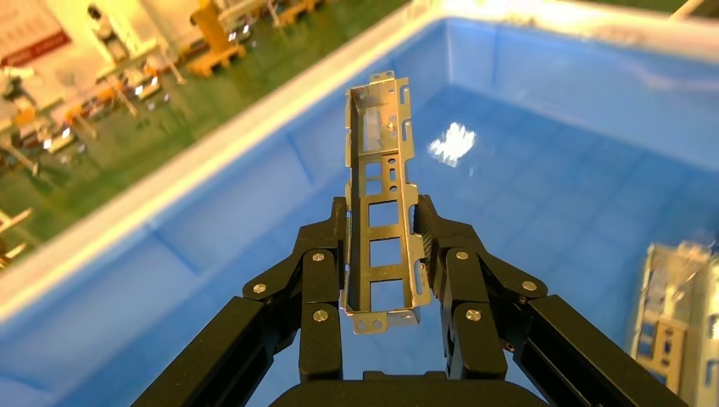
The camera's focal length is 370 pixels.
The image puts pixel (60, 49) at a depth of 2.966 m.
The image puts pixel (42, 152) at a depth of 2.939 m.
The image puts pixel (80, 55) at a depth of 3.057 m.
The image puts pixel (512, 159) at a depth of 0.306 m.
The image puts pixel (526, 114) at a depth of 0.337 m.
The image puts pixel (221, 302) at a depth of 0.281 m.
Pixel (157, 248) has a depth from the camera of 0.256 m.
